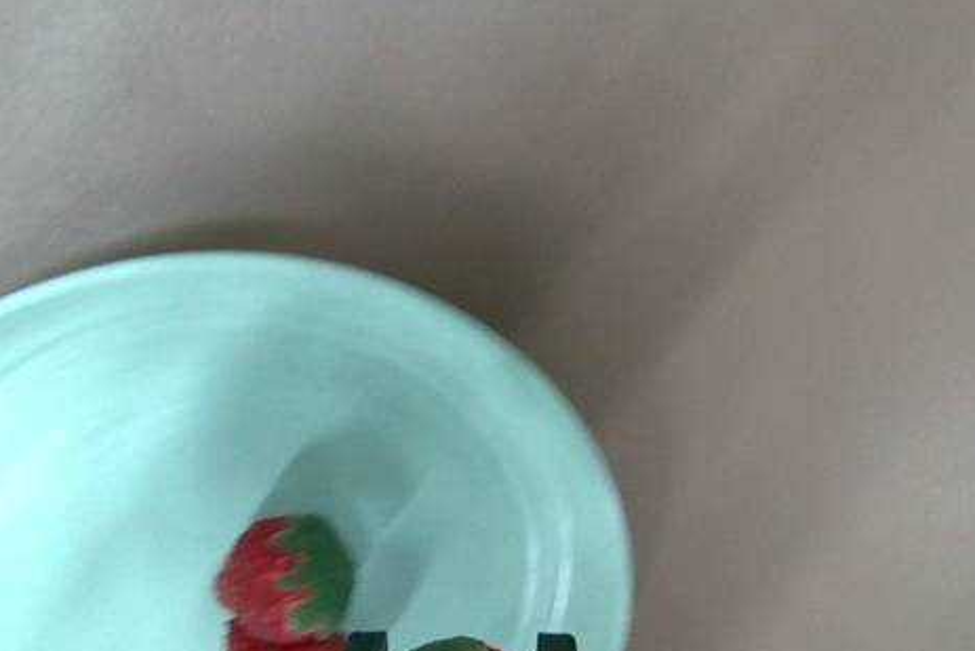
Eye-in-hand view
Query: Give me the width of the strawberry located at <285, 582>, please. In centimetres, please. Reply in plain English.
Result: The real width of the strawberry located at <285, 582> is roughly 3.3 centimetres.
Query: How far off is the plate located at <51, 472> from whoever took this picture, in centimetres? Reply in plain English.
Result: The estimated depth of the plate located at <51, 472> from the camera is 19.1 centimetres.
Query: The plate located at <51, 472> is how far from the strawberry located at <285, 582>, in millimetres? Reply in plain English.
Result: Measured in 3D, the distance from the strawberry located at <285, 582> to the plate located at <51, 472> is 61 millimetres.
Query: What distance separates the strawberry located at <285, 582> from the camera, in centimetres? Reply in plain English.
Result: Along the camera's viewing axis, the strawberry located at <285, 582> is 19.6 centimetres out.
